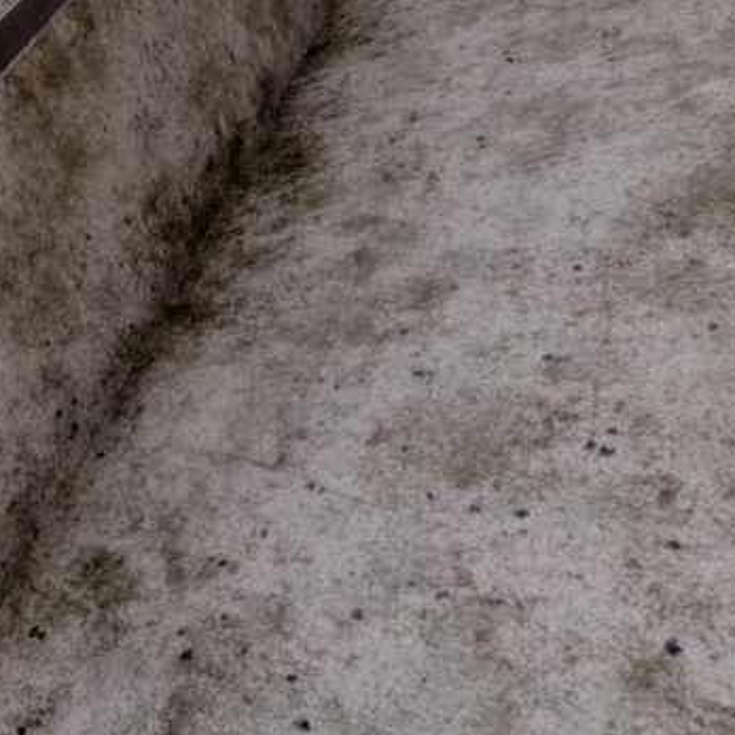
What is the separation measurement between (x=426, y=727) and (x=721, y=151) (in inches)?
60.6

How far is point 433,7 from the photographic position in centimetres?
283

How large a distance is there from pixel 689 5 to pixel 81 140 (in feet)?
6.14

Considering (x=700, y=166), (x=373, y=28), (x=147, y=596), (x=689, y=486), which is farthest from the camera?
(x=373, y=28)

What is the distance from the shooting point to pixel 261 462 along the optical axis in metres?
1.62

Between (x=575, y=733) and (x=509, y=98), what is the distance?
184 centimetres

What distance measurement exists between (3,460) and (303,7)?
229 cm

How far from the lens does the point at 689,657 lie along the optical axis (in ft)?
3.79

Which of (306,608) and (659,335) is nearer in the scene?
(306,608)

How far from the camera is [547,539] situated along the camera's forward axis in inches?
52.5

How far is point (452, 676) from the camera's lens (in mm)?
1210

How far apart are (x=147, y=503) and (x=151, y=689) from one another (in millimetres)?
463

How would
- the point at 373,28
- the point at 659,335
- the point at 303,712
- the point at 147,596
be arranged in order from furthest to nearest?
1. the point at 373,28
2. the point at 659,335
3. the point at 147,596
4. the point at 303,712

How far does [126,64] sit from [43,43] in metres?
0.31

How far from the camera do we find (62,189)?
5.57ft

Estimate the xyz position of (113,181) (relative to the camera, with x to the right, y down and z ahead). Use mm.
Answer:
(-734, -532, 1874)

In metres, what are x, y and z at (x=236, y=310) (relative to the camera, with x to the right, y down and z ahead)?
(-0.40, -0.17, 2.00)

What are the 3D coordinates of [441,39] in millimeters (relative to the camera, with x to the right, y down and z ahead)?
(246, -1204, 2651)

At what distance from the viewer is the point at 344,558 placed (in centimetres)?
140

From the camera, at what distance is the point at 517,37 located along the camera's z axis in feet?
8.19

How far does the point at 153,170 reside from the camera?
2037 mm

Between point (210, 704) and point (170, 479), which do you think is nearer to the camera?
point (210, 704)
